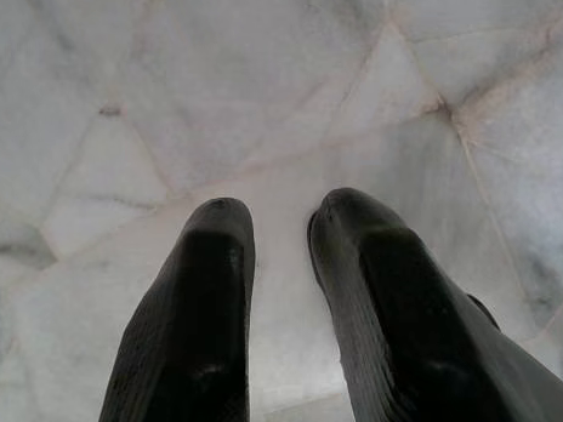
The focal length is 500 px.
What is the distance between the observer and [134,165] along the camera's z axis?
0.700 meters

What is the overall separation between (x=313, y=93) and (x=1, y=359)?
61.1cm

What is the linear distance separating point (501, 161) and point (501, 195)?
0.044 metres

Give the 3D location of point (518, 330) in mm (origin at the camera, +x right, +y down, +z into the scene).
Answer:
(303, 152, 662)

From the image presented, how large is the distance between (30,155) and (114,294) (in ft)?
0.807

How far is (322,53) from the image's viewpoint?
0.672 metres

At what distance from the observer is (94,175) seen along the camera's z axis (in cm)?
70.6

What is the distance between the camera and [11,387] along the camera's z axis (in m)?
0.731

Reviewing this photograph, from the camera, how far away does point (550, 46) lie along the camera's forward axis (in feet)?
2.141

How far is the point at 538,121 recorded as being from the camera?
65.5 centimetres

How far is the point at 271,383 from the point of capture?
27.02 inches

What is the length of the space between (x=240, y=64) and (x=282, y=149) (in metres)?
0.135

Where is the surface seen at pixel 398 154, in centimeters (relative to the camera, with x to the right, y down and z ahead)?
(15.6, -7.6, 66.7)

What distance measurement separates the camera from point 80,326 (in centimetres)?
71.8

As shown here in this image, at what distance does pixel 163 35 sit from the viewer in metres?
0.691

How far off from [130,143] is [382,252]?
2.228 ft

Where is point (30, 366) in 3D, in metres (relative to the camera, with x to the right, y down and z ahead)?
(-0.377, 0.235, 0.727)
